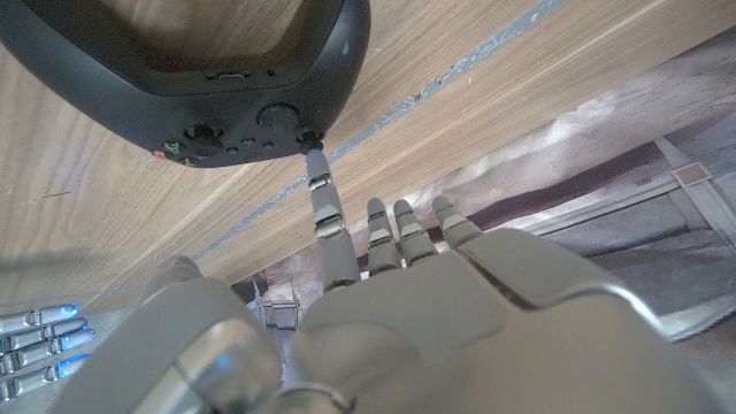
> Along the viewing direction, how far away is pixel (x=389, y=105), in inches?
~9.8 in
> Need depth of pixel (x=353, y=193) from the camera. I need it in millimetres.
~437 mm
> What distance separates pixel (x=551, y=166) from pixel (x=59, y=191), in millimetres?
~599 mm
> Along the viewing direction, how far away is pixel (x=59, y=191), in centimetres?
~21.7 cm
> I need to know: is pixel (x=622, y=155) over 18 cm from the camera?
yes
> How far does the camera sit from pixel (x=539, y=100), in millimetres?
~336 mm
